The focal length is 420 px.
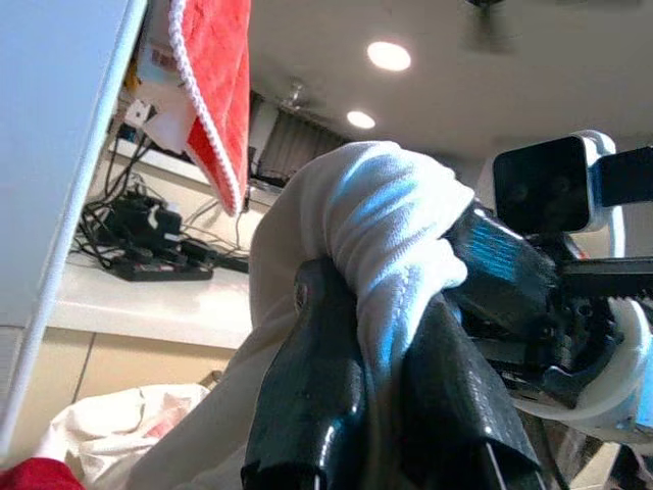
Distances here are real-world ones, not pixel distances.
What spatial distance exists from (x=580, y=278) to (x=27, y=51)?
340 mm

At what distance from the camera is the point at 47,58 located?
10.85 inches

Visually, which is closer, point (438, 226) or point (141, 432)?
point (438, 226)

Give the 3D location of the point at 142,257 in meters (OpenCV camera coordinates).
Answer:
(-0.341, 0.022, 0.752)

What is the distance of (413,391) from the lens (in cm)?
6.0

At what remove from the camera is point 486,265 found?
105 millimetres

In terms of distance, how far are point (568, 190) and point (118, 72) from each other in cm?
30.6

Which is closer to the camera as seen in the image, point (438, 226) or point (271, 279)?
point (438, 226)

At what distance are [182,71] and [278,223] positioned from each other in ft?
0.93

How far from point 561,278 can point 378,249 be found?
0.315 feet

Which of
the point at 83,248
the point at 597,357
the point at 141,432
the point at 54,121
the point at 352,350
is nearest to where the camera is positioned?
the point at 352,350

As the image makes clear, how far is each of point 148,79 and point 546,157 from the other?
365 mm

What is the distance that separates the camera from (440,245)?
7.9 cm

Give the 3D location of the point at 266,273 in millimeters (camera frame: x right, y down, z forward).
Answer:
(-18, 8, 120)

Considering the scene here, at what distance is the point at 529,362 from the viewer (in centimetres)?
13.5

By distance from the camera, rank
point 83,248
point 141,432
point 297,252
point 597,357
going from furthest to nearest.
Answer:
point 83,248
point 141,432
point 597,357
point 297,252

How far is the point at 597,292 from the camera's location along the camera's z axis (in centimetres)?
13.7

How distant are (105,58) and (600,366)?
1.143 feet

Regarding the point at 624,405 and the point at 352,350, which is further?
the point at 624,405

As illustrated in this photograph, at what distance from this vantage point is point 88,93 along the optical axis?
0.966ft

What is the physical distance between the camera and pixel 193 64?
346 mm

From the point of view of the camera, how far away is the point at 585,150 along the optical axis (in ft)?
0.52

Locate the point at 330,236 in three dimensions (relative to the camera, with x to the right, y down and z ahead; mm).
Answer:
(0, -2, 87)
